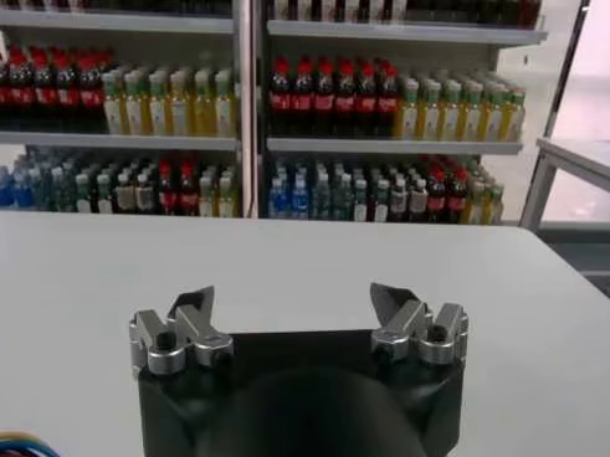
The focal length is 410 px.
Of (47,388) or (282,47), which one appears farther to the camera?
(282,47)

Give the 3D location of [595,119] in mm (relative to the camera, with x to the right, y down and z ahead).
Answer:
(1409, -526, 1993)

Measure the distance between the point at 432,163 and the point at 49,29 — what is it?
1508 millimetres

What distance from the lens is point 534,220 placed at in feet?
4.32

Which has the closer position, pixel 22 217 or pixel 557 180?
pixel 22 217

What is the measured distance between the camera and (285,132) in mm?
1391

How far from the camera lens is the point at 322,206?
1475 millimetres

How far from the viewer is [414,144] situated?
1.40 metres

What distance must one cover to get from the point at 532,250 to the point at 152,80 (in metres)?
1.21

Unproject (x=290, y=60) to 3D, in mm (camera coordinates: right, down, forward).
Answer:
(-55, -616, 1514)

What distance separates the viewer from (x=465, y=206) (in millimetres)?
1499

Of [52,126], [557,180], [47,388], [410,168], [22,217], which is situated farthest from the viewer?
[557,180]

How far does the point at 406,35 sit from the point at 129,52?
3.314 feet

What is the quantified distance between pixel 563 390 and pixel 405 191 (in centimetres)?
115.2

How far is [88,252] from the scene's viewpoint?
0.51 metres

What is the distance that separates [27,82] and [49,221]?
1.00 metres

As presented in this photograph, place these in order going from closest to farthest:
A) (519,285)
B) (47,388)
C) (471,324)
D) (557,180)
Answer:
(47,388), (471,324), (519,285), (557,180)

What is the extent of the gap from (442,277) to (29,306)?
1.503 ft

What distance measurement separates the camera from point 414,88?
1.34 meters

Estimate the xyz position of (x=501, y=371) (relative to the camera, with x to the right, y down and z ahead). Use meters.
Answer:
(0.174, 0.127, 0.363)

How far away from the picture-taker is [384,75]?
1346mm

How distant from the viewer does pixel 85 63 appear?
4.291 ft

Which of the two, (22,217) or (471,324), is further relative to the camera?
(22,217)
